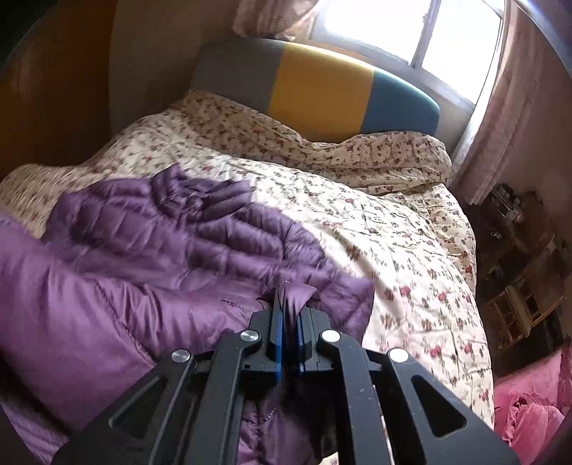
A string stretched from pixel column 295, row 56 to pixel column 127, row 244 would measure 87.0 centimetres.
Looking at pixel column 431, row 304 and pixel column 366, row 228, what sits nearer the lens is pixel column 431, row 304.
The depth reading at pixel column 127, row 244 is 22.7 centimetres.
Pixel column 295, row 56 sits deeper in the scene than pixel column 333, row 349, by 56.9 centimetres.
